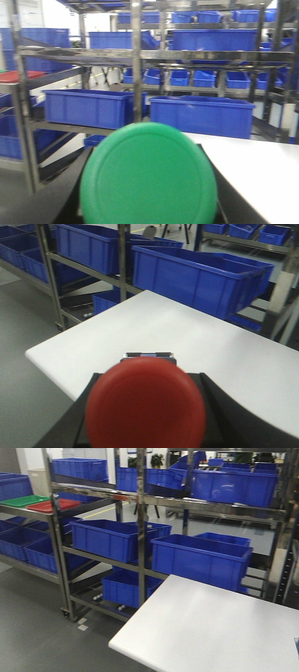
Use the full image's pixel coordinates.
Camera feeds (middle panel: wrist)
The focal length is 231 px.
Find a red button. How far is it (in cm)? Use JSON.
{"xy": [145, 403], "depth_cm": 7.5}
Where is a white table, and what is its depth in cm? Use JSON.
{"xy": [196, 341], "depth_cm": 64.7}
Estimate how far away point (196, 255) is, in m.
1.15
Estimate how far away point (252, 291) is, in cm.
93.2
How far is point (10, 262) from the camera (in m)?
2.05
